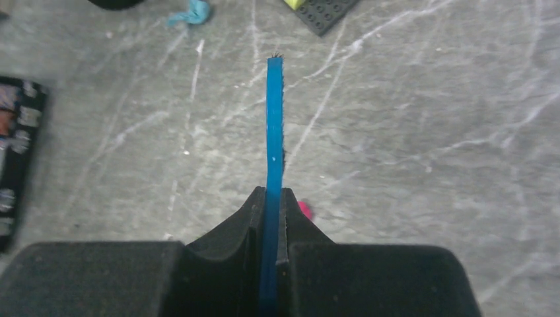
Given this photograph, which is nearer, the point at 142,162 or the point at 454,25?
the point at 454,25

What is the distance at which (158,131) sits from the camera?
438mm

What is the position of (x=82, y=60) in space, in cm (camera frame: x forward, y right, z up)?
(48.9, -35.0, 16.7)

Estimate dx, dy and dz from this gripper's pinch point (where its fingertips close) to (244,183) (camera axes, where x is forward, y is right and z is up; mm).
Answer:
(248, -50, -17)

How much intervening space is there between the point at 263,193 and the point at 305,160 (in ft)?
0.835

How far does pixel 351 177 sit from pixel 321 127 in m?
0.077

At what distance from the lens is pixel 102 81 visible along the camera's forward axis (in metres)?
0.474

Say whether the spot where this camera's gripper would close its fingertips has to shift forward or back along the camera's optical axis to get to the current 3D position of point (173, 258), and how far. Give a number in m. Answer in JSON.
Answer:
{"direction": "back", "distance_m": 0.116}

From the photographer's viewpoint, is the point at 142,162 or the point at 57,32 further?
the point at 57,32

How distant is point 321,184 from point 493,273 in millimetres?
217

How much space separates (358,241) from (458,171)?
0.480 feet

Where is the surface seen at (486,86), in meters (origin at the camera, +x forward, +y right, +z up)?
(0.343, 0.243, 0.086)

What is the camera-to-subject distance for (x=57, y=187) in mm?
471

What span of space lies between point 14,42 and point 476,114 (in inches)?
30.51

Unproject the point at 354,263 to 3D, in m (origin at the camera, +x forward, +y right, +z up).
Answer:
(0.033, 0.008, -0.012)

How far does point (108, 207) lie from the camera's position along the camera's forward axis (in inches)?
17.48

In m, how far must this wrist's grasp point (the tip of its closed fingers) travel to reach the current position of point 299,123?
0.250

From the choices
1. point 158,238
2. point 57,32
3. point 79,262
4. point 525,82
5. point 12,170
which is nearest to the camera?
point 79,262

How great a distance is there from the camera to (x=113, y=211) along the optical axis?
441mm

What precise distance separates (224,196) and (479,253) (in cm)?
32.1

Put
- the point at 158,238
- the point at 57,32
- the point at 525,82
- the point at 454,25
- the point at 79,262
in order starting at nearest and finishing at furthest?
the point at 79,262 → the point at 525,82 → the point at 454,25 → the point at 158,238 → the point at 57,32

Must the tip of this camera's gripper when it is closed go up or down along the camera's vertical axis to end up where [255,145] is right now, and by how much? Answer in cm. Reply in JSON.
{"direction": "up", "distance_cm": 3.5}

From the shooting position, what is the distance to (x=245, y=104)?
0.411m

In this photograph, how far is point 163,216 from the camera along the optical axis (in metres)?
0.420

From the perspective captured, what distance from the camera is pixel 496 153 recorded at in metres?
0.332

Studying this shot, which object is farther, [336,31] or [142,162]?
[142,162]

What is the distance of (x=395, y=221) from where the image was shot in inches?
13.71
